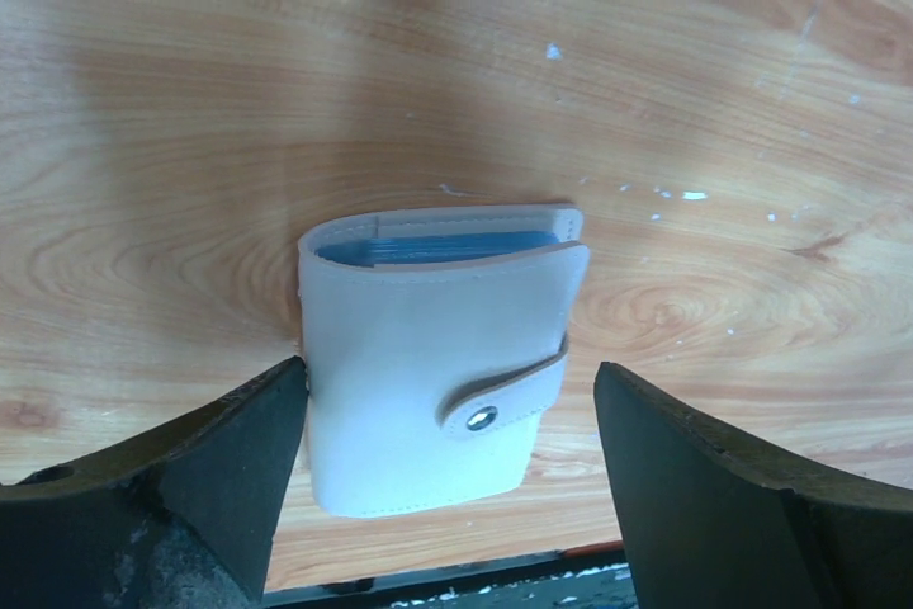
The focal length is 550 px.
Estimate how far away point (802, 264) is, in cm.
20.7
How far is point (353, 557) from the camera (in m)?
0.241
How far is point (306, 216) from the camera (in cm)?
13.2
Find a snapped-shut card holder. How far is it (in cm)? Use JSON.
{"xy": [415, 330], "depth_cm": 13.6}
